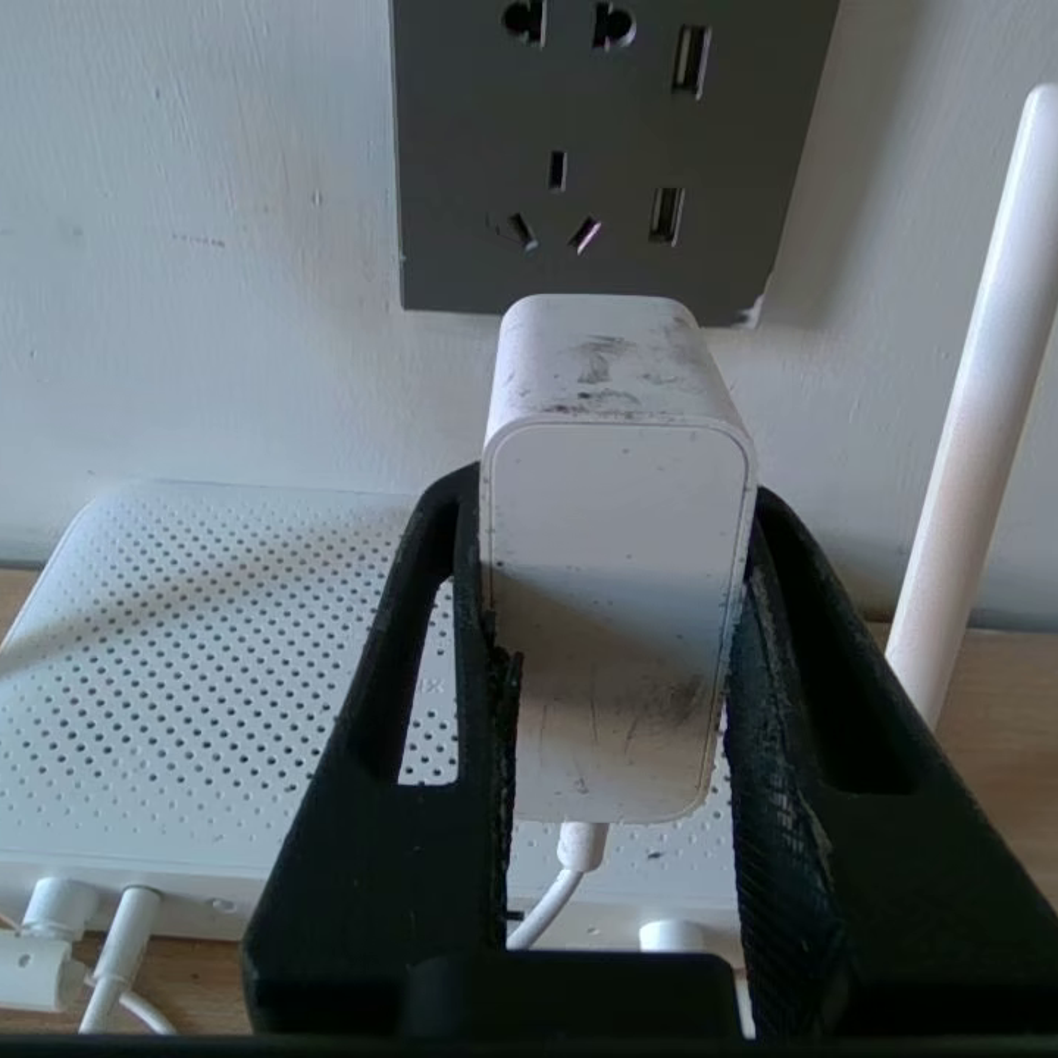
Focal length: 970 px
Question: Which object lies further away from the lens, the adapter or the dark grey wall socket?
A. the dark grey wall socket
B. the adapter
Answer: A

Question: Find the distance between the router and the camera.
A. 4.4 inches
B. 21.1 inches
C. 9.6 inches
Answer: C

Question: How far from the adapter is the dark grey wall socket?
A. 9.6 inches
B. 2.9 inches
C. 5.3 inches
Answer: C

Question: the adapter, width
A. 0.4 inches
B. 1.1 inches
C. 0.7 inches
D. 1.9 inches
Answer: B

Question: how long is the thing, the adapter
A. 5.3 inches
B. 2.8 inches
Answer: B

